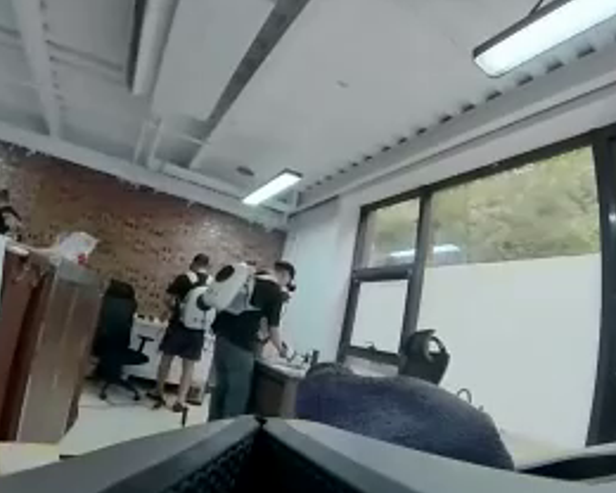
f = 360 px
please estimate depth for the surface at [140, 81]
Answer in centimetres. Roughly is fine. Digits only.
248
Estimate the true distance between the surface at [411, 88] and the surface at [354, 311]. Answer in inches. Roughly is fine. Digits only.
93
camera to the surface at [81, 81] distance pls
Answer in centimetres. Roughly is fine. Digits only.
288
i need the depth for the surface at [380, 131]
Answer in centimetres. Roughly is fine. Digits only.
329
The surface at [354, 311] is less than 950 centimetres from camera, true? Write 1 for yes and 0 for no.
1
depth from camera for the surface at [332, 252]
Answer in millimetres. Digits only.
4206
